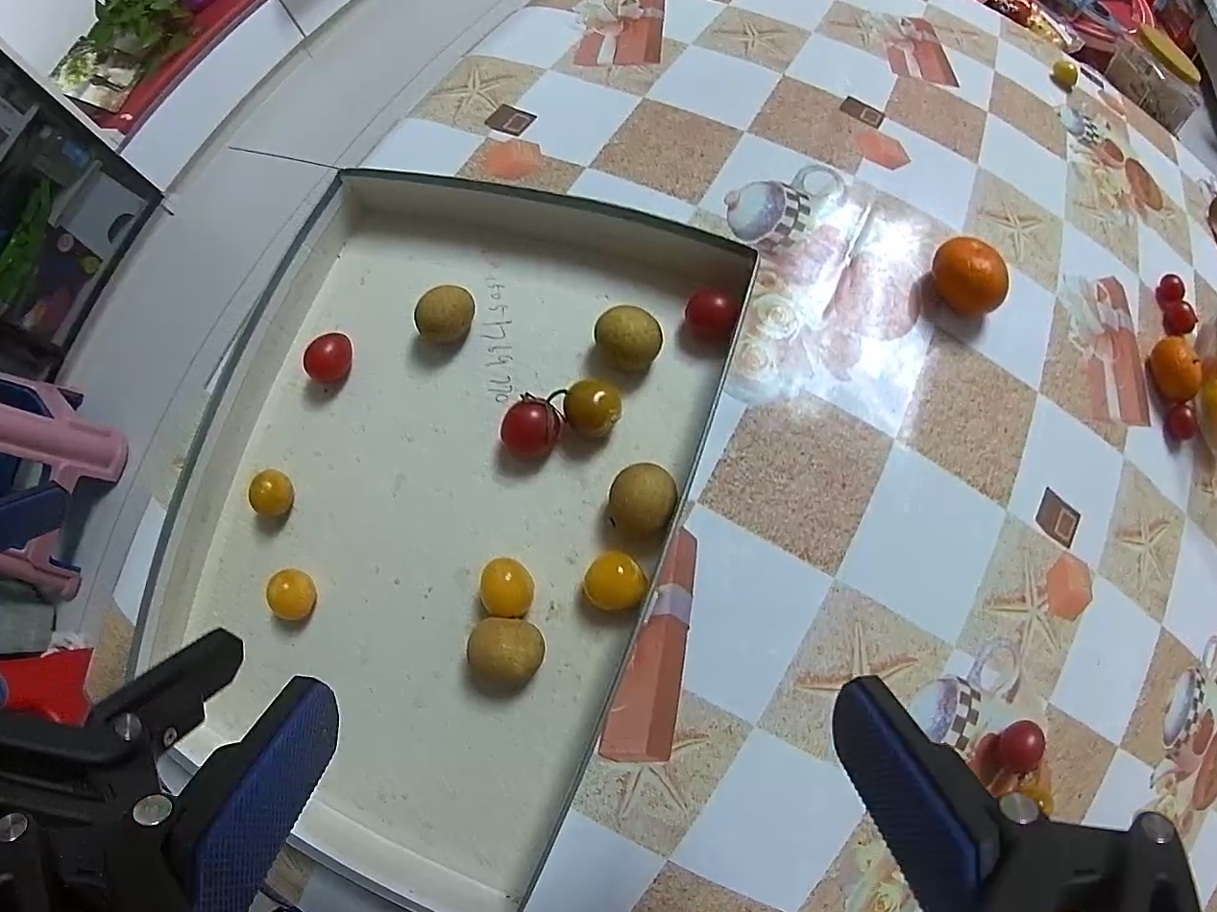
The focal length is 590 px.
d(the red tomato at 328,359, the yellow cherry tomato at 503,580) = 129mm
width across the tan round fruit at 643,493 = 25mm
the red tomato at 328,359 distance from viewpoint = 241mm
